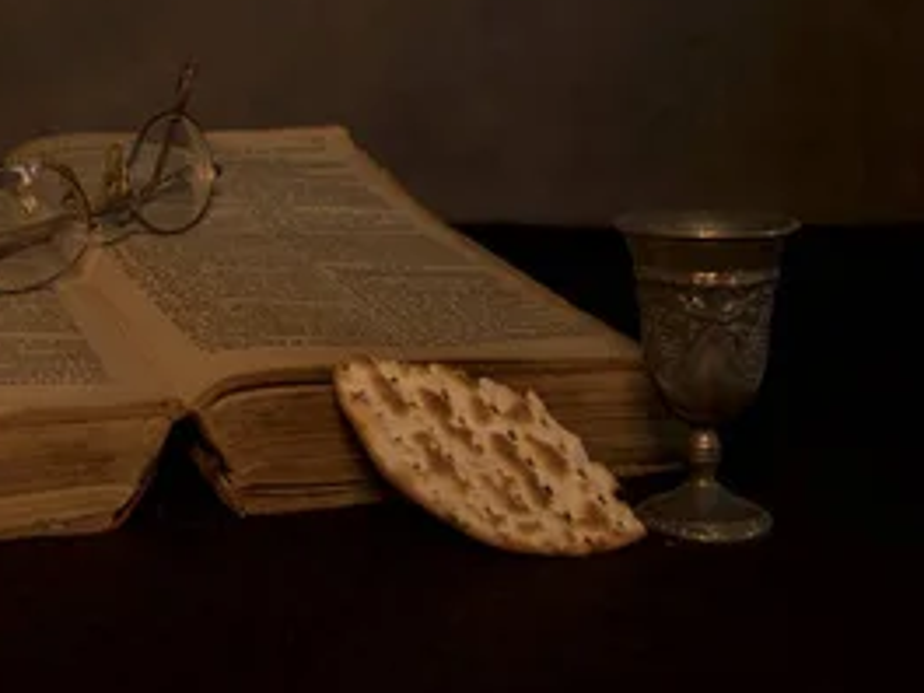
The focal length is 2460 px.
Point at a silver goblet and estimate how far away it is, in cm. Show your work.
Location: (705, 348)
Edges: (705, 211), (705, 540)
Span in pixels = 540 - 211 = 329 px
Real span: about 10.8 cm
Distance from the camera = focal length * real span / span in pixels = 2460 * 10.8 / 329 = 80.8 cm
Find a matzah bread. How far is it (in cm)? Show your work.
Location: (484, 456)
Edges: (334, 372), (635, 540)
Span in pixels = sqrt((635 - 334)^2 + (540 - 372)^2) = 345 px
Real span: about 11.4 cm
Distance from the camera = focal length * real span / span in pixels = 2460 * 11.4 / 345 = 81.3 cm
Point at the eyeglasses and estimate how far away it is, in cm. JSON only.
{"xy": [61, 208], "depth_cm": 101.6}
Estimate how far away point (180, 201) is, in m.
1.040
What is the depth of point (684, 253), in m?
0.808
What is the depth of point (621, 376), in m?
0.870
